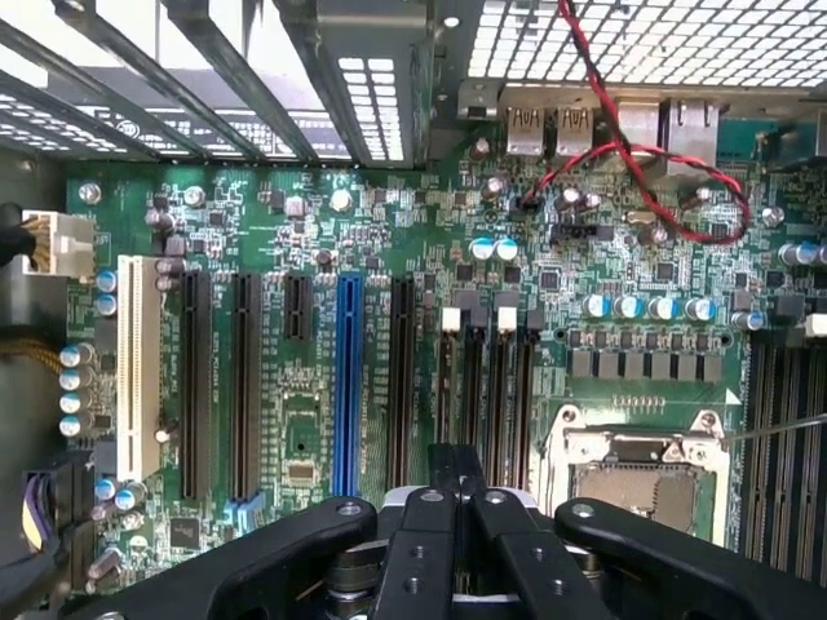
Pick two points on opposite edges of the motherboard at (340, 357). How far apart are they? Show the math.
Actual span ~ 27.4 cm
Edge pixels: (68, 376), (766, 328)
Span in the image = sqrt((766 - 68)**2 + (376 - 328)**2) = 700 px
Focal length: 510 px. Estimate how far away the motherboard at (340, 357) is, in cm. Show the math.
Distance = focal length * actual span / span in the image = 510 * 27.4 / 700 = 20.0 cm
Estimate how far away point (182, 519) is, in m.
0.207
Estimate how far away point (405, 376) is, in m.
0.198
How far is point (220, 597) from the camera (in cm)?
7.6
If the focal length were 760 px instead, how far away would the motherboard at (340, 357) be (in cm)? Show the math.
Distance = focal length * actual span / span in the image = 760 * 27.4 / 700 = 29.7 cm
